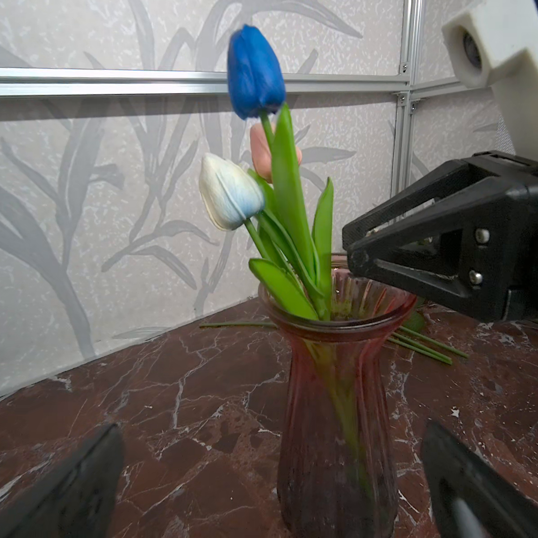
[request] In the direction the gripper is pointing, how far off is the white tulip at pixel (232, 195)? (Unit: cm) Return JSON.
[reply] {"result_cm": 11.1}
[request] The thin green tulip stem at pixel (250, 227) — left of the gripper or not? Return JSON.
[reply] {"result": true}
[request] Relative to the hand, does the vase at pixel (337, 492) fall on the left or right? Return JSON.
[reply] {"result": "right"}
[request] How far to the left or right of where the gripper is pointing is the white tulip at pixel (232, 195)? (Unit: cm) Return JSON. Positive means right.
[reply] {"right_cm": -2.2}
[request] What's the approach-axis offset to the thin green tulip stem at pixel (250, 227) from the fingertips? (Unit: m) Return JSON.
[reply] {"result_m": 0.118}
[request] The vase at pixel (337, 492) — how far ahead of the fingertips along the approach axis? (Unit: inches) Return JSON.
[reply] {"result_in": 2.4}
